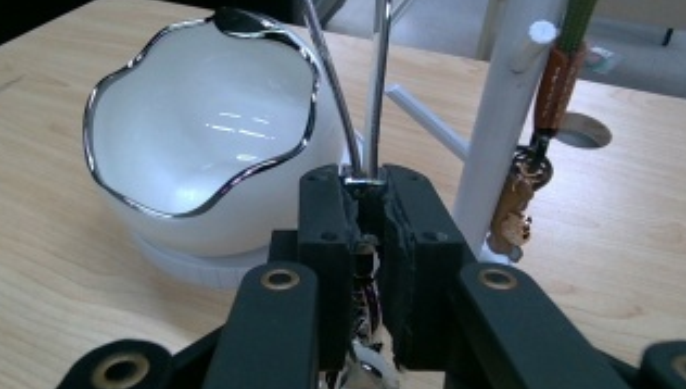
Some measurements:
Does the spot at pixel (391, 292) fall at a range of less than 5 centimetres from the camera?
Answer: no
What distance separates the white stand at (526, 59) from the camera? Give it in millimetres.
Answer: about 173 millimetres
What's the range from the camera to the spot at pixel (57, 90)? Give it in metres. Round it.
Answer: about 0.41 metres
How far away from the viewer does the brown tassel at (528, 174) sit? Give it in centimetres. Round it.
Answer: about 22 centimetres
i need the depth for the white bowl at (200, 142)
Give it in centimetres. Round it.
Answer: about 29 centimetres
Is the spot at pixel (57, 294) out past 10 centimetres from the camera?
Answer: yes
